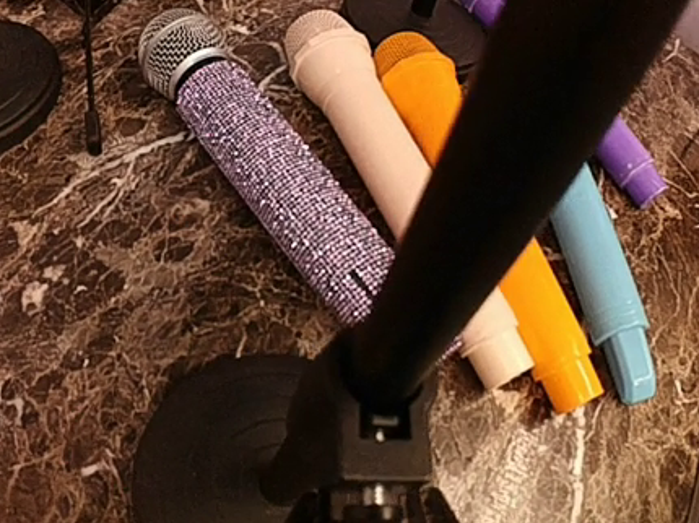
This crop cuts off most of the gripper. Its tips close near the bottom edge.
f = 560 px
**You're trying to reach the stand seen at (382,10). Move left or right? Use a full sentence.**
For alignment with the stand seen at (382,10), the direction of travel is right.

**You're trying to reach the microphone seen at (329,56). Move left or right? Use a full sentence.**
For alignment with the microphone seen at (329,56), the direction of travel is left.

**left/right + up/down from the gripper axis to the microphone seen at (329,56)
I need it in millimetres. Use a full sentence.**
To center the microphone seen at (329,56) on the tool axis, the gripper moves 19 millimetres to the left and 47 millimetres up.

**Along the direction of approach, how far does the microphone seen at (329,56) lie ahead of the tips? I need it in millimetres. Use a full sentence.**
In the gripper's forward direction, the gap from the tips to the microphone seen at (329,56) measures 246 millimetres.

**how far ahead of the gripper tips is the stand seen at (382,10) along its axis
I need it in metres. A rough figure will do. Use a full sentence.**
Looking down the gripper's axis, the fingertips are behind the stand seen at (382,10) by 0.34 metres.

